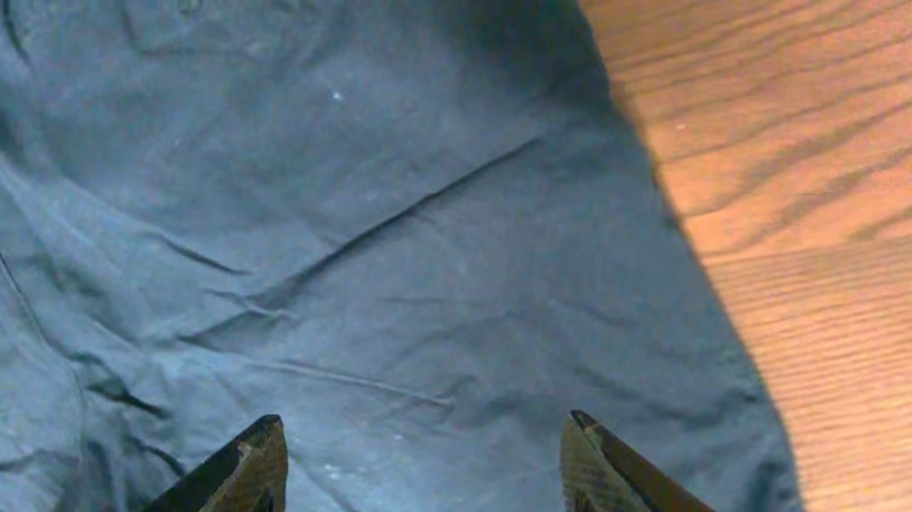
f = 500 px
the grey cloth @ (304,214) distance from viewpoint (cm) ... 22.2
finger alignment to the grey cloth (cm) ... left: 5.2 and up: 0.3
